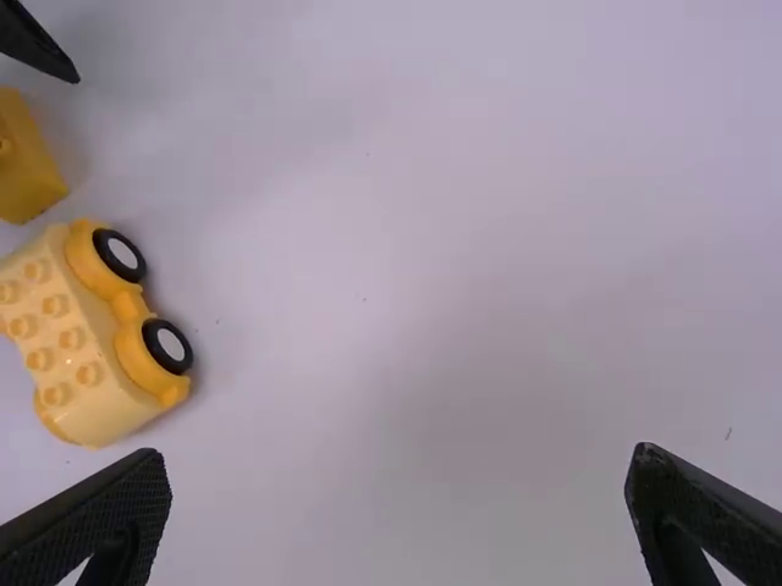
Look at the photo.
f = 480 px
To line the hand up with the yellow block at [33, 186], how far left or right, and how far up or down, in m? 0.172 to the left, then 0.023 up
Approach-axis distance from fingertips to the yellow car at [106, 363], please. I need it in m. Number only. 0.087
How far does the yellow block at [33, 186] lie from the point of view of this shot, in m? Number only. 0.225
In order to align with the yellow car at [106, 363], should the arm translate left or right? left
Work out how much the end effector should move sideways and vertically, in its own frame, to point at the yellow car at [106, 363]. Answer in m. 0.114 to the left, then 0.032 down
